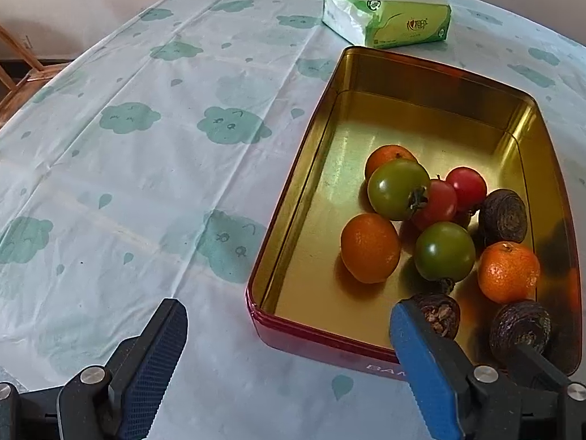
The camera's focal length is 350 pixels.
If I drag the dark brown fruit at (521, 322) straight toward the green tomato at (398, 184), which way does it move in the image, right or left? Format: JSON
Answer:
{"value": "left"}
To tow the dark brown fruit at (521, 322) further from the centre of the photo, which side of it should the rope be tied to, right or left? Format: JSON
Answer:
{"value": "right"}
The green tomato at (398, 184) gets reached by a sideways scan starting at the image centre if the scan goes which way, left or right? Format: JSON
Answer:
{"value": "right"}
